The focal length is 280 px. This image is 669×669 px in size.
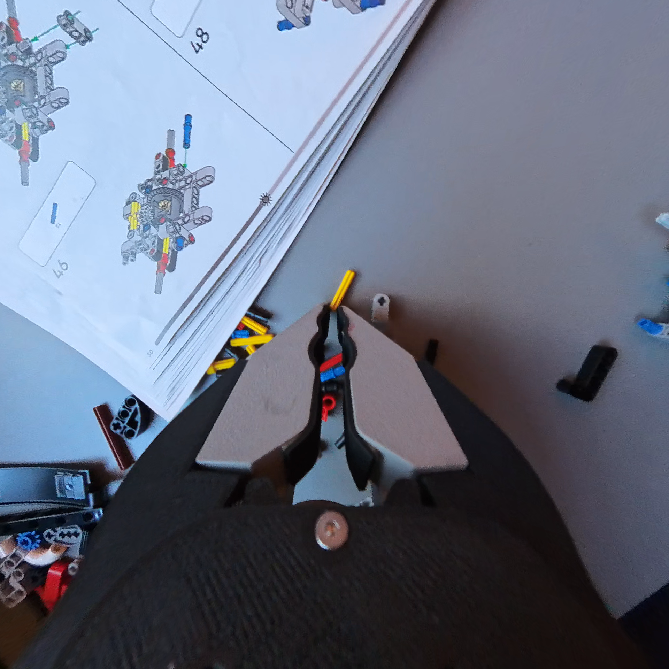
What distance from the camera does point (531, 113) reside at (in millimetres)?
142

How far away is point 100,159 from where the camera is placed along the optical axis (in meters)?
0.140

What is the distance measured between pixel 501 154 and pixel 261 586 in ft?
0.630

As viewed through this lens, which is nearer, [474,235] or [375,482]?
[375,482]

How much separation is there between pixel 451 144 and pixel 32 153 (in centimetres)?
21.1

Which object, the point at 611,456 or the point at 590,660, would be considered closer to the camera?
the point at 590,660

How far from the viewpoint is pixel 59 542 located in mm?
167

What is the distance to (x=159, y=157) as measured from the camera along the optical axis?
139mm

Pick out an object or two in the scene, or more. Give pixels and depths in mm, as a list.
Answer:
- yellow axle pin [342,289]: 150 mm
- black bent beam [590,373]: 150 mm
- open instruction booklet [145,145]: 139 mm
- small grey connector [380,307]: 147 mm

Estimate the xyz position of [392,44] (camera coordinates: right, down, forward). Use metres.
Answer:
(0.026, -0.130, 0.126)

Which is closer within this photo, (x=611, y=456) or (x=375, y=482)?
(x=375, y=482)

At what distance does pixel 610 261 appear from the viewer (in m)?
0.150

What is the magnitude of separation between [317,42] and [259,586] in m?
0.191

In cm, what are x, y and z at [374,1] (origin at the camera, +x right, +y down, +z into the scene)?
(1.7, -14.6, 12.3)

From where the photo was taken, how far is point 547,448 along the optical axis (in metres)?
0.162

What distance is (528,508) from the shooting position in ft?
0.186

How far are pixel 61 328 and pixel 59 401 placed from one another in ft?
0.142

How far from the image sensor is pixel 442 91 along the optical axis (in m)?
0.141
